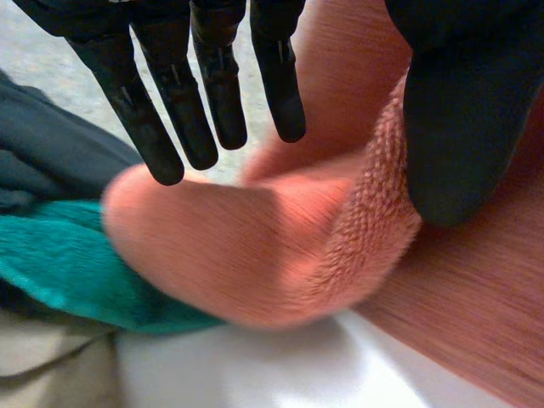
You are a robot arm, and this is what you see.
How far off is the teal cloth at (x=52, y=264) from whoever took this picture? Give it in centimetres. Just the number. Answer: 15.7
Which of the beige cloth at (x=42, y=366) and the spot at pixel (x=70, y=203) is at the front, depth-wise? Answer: beige cloth at (x=42, y=366)
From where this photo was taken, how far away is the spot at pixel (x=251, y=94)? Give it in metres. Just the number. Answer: 0.600
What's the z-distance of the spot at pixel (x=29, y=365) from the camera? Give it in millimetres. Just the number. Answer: 135
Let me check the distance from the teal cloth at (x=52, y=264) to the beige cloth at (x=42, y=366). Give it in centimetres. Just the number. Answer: 4.4
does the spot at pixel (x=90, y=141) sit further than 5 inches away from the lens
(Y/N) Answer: Y.
